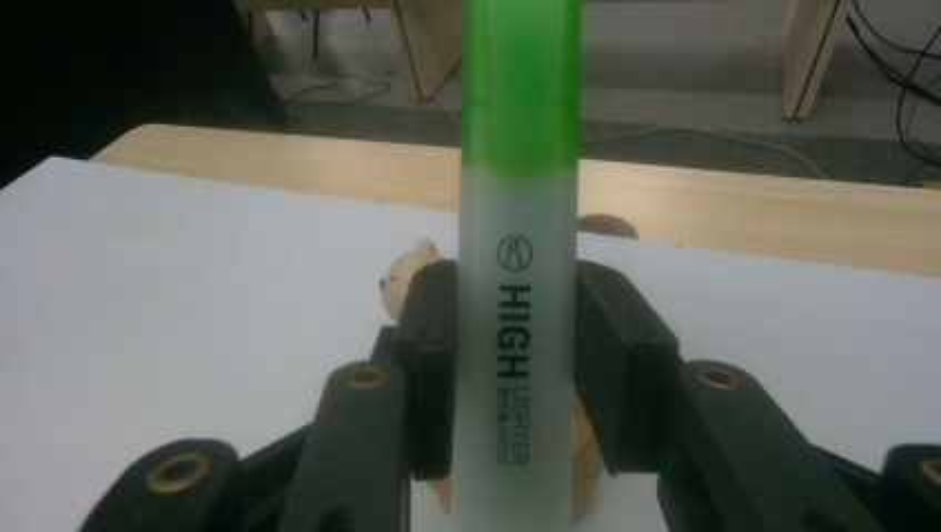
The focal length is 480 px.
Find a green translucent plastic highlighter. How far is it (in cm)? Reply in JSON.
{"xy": [511, 466], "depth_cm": 8.7}
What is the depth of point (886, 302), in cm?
23.5
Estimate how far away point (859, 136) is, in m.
1.313
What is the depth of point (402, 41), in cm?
161.0
